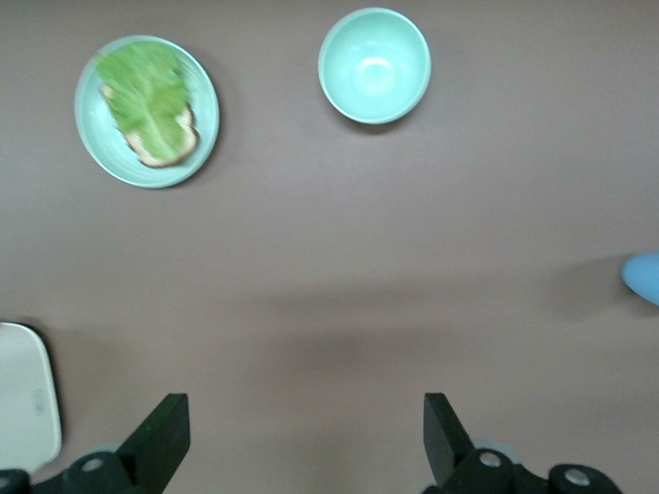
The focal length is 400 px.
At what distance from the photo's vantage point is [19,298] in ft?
2.050

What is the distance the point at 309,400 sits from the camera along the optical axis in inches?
24.10

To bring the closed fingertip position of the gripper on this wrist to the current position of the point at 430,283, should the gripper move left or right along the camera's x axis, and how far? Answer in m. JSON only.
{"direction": "right", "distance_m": 0.152}

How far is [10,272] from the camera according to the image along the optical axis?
62.0cm

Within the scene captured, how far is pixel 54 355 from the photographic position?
2.079ft

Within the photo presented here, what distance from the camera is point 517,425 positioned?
0.594 m

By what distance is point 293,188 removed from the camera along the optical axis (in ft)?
1.879

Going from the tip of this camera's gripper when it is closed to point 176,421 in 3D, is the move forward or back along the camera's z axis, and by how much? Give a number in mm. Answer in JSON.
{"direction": "back", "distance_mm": 25}

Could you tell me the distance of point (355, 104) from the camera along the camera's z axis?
53.8 centimetres

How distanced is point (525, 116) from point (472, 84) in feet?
0.278

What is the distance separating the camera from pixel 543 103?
534 mm

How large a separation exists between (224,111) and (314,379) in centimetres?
41.5

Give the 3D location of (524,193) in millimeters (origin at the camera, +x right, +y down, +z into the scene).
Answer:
(266, -80, 551)

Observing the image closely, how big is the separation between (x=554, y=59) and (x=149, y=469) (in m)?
0.626

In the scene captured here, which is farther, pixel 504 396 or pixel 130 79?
pixel 504 396

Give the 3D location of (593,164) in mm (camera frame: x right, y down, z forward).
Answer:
(356, -119, 540)

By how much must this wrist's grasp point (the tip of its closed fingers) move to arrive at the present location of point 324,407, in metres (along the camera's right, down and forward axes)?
(-0.002, 0.177, 0.447)

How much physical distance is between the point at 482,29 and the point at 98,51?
538 mm

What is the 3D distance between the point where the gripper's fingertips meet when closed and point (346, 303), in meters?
0.425

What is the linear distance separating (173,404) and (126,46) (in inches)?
22.20

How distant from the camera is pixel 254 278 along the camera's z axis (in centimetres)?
59.3

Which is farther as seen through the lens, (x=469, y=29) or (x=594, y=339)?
(x=594, y=339)

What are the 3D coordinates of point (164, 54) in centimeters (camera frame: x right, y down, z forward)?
(-22.8, -26.7, 53.4)

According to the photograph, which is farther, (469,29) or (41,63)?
(41,63)

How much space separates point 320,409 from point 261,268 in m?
0.236
